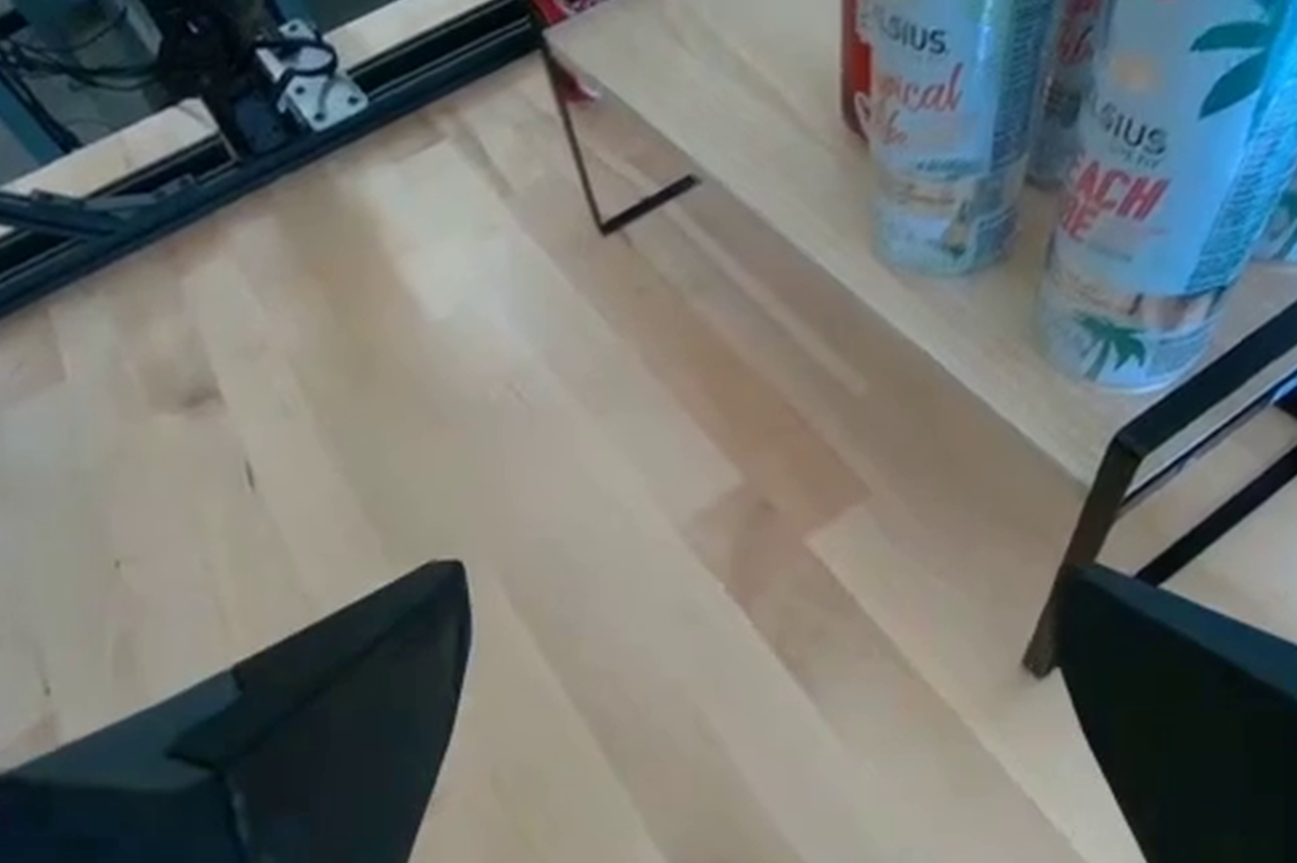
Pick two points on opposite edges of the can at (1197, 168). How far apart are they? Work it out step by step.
Actual size ≈ 5.6 cm
Endpoints: (1087, 112), (1271, 206)
Size in the image = √((1271 − 1087)² + (206 − 112)²) = 207 px
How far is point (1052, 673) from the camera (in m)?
0.39
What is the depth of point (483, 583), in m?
0.46
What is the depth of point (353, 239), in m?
0.65
